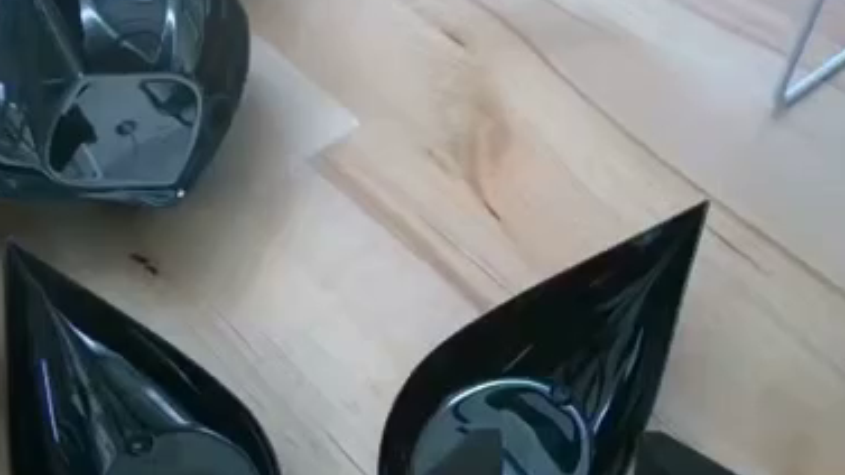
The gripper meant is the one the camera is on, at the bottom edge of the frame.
Operator: Would you say the teardrop plate @ [545, 377] is less than 5 inches from the gripper's fingertips? True or false?
Robot: true
